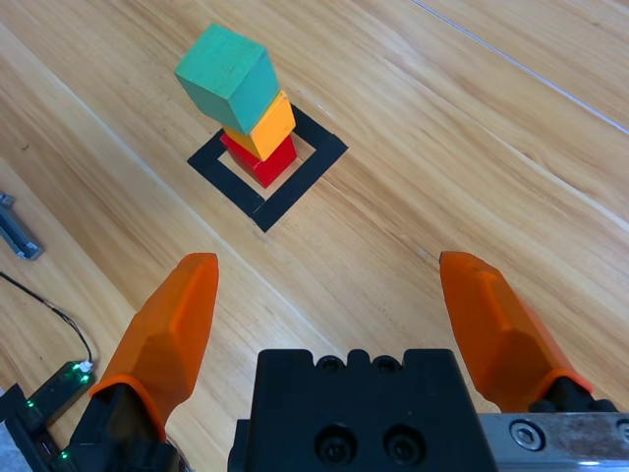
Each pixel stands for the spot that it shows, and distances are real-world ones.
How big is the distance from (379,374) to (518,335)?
1.70 inches

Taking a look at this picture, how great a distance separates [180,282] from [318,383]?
0.057 m

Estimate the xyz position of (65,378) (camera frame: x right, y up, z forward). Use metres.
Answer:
(-0.194, -0.104, 0.297)

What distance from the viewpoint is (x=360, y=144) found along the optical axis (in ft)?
1.088

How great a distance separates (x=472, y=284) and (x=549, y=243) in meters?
0.221

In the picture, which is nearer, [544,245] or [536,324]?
[536,324]

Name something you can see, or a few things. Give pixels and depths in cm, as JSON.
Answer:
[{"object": "green cube", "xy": [228, 80], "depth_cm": 21.7}]

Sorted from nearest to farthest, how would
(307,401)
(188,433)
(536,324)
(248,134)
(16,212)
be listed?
(307,401) < (536,324) < (248,134) < (188,433) < (16,212)

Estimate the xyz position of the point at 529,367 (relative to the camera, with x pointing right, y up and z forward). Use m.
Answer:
(0.054, -0.031, 0.096)

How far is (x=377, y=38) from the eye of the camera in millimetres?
356

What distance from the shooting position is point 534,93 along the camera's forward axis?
12.77 inches

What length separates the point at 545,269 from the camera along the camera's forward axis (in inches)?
11.38

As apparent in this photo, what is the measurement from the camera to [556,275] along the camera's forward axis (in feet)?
0.941

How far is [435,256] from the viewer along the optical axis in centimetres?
30.1

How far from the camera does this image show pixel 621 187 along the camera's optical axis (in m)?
0.297

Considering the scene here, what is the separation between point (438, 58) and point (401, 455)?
0.357 metres

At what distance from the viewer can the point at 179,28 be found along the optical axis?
0.386 m

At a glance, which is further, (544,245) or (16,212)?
(16,212)
